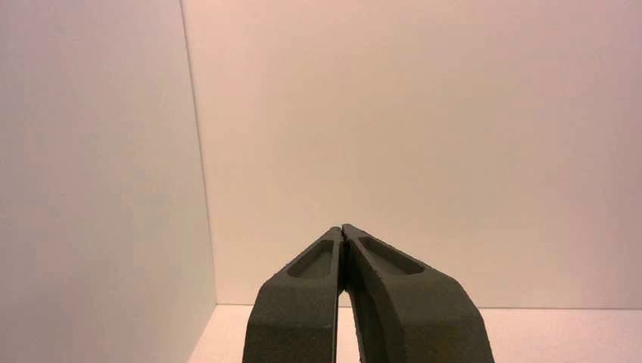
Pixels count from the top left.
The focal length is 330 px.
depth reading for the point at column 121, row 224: 40.5 cm
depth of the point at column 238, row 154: 61.2 cm
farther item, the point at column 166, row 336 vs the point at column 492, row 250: the point at column 492, row 250
